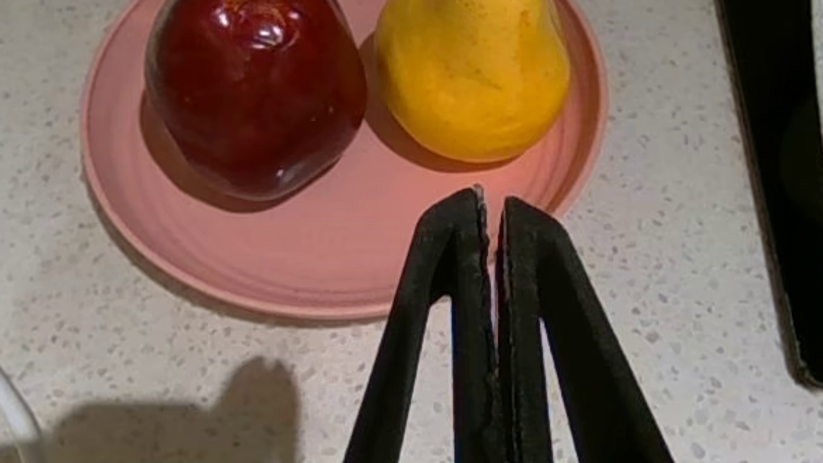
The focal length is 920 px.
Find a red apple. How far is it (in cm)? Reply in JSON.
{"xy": [253, 64], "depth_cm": 28.1}
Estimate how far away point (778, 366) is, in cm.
30.1
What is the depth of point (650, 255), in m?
0.324
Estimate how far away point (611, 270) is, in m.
0.322
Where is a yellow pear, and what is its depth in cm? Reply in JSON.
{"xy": [473, 54], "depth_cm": 31.4}
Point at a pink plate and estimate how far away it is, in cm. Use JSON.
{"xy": [297, 258], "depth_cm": 33.1}
